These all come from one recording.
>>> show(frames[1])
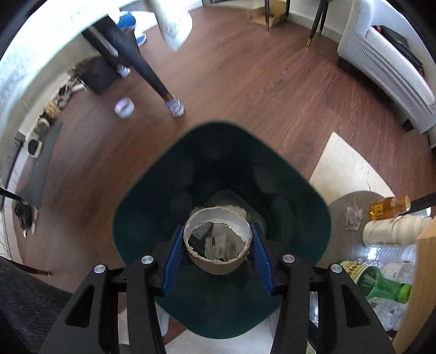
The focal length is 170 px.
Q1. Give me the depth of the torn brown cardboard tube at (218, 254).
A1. 39.0 centimeters.

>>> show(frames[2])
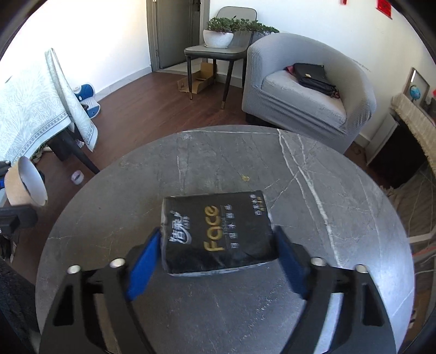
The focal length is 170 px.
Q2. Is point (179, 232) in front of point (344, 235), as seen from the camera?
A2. Yes.

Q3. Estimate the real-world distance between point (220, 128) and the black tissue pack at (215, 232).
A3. 13.2 centimeters.

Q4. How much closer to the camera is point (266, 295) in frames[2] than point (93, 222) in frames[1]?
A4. 38.2 centimeters.

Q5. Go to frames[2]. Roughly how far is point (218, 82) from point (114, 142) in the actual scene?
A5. 114.0 centimeters.

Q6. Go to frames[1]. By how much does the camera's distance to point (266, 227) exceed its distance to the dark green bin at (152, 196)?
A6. 16.9 centimeters.

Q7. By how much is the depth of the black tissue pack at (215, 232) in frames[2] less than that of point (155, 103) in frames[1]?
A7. 48.3 centimeters.

